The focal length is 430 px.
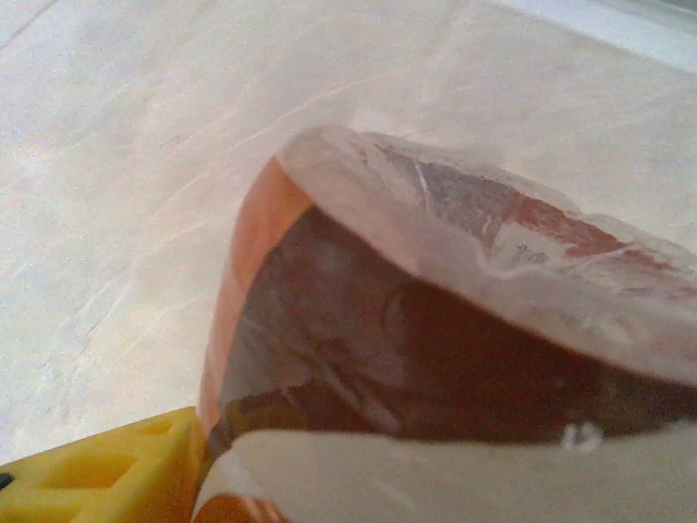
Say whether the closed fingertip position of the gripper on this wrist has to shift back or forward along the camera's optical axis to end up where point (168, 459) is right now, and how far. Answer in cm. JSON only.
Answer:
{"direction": "back", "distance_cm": 2.5}

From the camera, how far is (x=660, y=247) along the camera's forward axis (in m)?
0.09

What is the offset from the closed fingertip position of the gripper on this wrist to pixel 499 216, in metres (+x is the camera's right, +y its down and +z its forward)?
(0.034, -0.046, 0.003)

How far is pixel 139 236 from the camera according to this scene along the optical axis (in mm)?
121

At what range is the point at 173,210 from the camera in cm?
11.8

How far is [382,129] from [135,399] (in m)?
0.11

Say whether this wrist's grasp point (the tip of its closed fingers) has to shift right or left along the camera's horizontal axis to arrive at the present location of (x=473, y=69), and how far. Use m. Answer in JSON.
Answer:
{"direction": "right", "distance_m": 0.028}

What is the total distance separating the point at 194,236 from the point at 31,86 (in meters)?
0.07

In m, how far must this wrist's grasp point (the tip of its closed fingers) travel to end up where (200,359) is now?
0.05

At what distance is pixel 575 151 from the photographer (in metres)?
0.10

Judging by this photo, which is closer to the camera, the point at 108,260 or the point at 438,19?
the point at 438,19

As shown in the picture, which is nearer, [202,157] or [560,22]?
[560,22]

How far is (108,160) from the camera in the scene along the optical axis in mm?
119

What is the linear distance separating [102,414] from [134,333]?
0.03 metres

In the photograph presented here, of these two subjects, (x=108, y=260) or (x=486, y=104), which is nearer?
(x=486, y=104)

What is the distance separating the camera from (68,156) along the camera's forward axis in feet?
0.40

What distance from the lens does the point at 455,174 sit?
100 millimetres

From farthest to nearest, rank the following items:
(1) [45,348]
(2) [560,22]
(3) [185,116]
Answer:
(1) [45,348]
(3) [185,116]
(2) [560,22]

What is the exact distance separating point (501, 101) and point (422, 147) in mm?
20

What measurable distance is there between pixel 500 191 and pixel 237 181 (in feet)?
0.22

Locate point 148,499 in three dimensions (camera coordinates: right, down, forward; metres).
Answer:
(-0.028, 0.034, 0.061)

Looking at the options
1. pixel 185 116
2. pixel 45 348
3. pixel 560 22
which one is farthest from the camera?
pixel 45 348

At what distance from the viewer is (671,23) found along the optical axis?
90 mm

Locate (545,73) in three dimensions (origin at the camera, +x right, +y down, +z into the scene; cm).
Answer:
(4.5, -4.2, 9.4)

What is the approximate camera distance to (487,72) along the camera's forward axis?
3.80 inches

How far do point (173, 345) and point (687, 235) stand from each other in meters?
0.13

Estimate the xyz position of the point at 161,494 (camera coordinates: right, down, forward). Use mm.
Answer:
(-28, 35, 65)
